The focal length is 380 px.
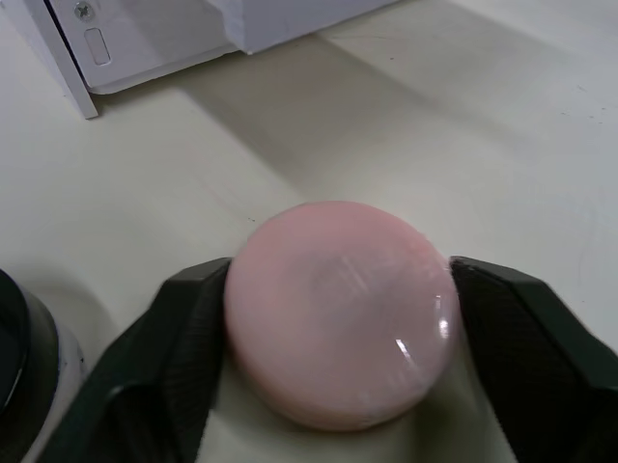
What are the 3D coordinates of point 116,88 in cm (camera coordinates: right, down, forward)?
(-7.2, -5.3, 14.1)

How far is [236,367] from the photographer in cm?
8.5

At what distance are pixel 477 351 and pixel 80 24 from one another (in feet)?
0.489

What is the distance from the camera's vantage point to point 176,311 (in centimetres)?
7.1

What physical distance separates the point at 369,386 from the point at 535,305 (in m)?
0.035

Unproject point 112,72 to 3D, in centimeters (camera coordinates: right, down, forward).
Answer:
(-7.1, -5.7, 13.6)

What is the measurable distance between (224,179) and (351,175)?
1.69 inches

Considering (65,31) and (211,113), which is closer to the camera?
(65,31)

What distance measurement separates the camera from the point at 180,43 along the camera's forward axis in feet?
0.476

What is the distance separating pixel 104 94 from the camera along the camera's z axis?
139 millimetres

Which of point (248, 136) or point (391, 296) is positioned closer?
point (391, 296)

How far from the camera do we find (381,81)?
0.551 feet

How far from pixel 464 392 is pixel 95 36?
5.97 inches

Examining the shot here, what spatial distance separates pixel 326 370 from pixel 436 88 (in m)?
0.140

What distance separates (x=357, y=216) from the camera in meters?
0.099

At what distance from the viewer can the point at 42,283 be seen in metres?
0.101

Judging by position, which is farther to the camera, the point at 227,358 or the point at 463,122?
the point at 463,122

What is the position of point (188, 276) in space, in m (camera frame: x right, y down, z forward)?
(-0.026, 0.010, 0.084)

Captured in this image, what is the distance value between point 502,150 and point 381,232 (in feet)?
0.256

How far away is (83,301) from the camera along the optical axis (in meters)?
0.097

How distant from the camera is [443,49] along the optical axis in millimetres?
189

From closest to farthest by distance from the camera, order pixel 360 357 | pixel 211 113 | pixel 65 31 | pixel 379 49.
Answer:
pixel 360 357 < pixel 65 31 < pixel 211 113 < pixel 379 49

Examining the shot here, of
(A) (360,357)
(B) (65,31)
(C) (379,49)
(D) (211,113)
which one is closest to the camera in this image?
(A) (360,357)
